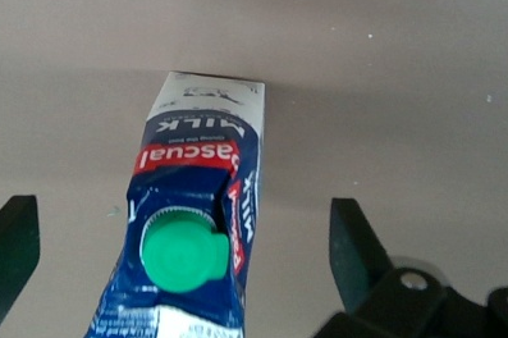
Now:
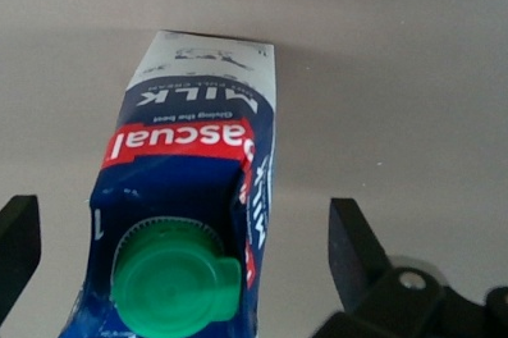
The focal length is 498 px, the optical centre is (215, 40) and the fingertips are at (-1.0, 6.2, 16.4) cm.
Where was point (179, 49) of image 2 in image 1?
[187, 87]
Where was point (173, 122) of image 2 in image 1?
[182, 143]
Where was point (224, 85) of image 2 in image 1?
[220, 116]
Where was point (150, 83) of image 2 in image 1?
[165, 115]
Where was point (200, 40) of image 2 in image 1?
[203, 79]
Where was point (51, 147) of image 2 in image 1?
[80, 168]
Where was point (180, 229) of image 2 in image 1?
[187, 215]
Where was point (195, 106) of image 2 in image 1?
[198, 132]
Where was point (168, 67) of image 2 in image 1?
[178, 102]
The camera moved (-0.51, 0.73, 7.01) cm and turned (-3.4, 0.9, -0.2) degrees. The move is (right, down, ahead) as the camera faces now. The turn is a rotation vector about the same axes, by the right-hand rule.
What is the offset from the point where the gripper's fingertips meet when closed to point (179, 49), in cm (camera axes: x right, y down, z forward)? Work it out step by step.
Same point in image 1: (187, 87)
Lens distortion: small
With the camera's turn undone = (187, 87) rotated by (3.4, -0.9, 0.2) degrees = (179, 57)
Shift in y = 57 − 49 = 8 px, too small to triangulate
Depth ≈ 26.3 cm
Right of the camera = (x − centre x) × depth / focal length = (179 − 215) × 26.3 / 498 = -1.9 cm
Down from the camera = (y − centre y) × depth / focal length = (49 − 40) × 26.3 / 498 = 0.5 cm
From the fingertips = (right, down, depth) − fingertips = (-1.9, 0.5, 26.3) − (-1.0, 6.2, 16.4) = (-0.9, -5.7, 9.9) cm
Between the fingers? no
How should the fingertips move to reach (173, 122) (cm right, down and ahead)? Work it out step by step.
Same point in image 1: (182, 143)
Lens distortion: small, but the point shifts too little to triangulate reliably
Depth ≈ 16.6 cm
Right of the camera = (x − centre x) × depth / focal length = (173 − 215) × 16.6 / 498 = -1.4 cm
Down from the camera = (y − centre y) × depth / focal length = (122 − 40) × 16.6 / 498 = 2.7 cm
From the fingertips = (right, down, depth) − fingertips = (-1.4, 2.7, 16.6) − (-1.0, 6.2, 16.4) = (-0.4, -3.5, 0.2) cm
Between the fingers? no
